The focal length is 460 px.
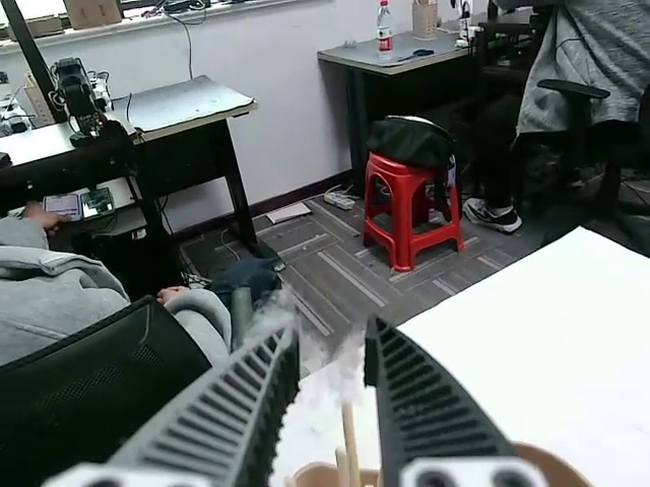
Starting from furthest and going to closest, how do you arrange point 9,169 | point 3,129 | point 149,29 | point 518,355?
point 149,29 → point 3,129 → point 9,169 → point 518,355

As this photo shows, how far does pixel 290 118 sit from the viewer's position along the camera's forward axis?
7.283 ft

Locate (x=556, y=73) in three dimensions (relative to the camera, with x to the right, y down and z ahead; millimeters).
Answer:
(822, -609, 1639)

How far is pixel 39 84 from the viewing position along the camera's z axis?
3.916 feet

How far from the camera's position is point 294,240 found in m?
2.108

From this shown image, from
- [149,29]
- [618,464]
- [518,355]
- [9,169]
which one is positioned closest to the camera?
[618,464]

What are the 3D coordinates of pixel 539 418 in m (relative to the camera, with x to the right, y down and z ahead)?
(0.200, 0.162, 0.428)

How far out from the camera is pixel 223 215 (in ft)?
7.339

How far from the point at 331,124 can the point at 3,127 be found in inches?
57.45

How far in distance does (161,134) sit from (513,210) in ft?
4.755

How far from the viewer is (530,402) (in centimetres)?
44.3

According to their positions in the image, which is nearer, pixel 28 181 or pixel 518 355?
pixel 518 355

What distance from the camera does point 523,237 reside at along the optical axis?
1902 mm

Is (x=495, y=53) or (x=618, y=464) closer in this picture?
(x=618, y=464)

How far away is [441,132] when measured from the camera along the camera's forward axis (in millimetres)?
1733

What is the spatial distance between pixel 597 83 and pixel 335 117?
3.888 ft

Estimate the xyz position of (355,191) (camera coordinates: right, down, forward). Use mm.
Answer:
(165, -283, 2433)

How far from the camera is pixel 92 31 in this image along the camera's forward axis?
5.518ft

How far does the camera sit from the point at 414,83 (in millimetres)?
2208

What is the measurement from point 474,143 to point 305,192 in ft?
2.906

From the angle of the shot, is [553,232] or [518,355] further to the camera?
[553,232]

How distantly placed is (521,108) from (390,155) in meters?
0.528

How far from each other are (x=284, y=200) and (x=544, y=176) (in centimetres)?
128.3
